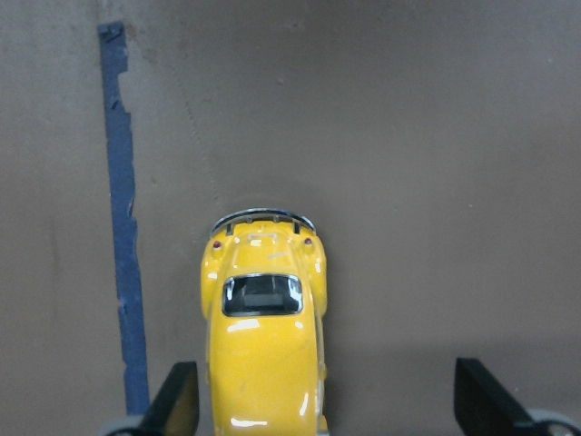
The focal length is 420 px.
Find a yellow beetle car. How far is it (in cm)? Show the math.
Position in the image: (263, 276)
Opposite edges: (208, 323), (321, 321)
Apparent size = sqrt((321 - 208)^2 + (323 - 321)^2) = 113 px
Actual size: about 4.0 cm
Distance = focal length * actual size / apparent size = 420 * 4.0 / 113 = 14.9 cm
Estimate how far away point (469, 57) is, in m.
0.173
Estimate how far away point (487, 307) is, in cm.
18.3
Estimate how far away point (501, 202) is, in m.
0.179
